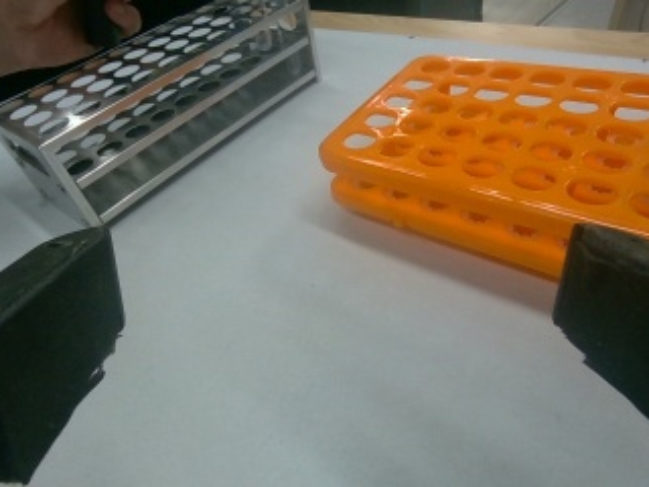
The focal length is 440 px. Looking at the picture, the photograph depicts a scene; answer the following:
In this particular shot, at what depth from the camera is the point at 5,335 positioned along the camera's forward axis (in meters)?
0.057

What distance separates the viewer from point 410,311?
21.2 centimetres

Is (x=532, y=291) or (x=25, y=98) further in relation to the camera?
(x=25, y=98)

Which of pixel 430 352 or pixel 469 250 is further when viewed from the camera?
pixel 469 250

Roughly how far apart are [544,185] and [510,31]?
356mm

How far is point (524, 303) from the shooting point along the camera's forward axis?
8.06 inches

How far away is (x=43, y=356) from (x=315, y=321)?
159 mm

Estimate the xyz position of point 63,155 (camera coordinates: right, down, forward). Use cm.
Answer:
(-16.1, -5.4, 26.4)

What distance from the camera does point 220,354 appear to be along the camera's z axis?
21.3 cm

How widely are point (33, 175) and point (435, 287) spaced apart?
29.1 centimetres

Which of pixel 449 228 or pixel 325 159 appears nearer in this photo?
pixel 449 228

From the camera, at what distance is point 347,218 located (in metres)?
0.268

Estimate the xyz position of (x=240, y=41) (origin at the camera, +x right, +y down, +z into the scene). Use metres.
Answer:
(-0.063, -0.151, 0.327)

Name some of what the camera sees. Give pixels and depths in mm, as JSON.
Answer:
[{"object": "orange rack", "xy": [526, 153], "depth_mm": 205}, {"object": "metal rack", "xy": [151, 112], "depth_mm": 309}]

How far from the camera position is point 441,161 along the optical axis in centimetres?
21.9

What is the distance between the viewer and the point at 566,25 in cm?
197.9

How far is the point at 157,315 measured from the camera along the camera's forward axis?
237 millimetres

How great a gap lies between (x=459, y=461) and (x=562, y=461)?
0.035m
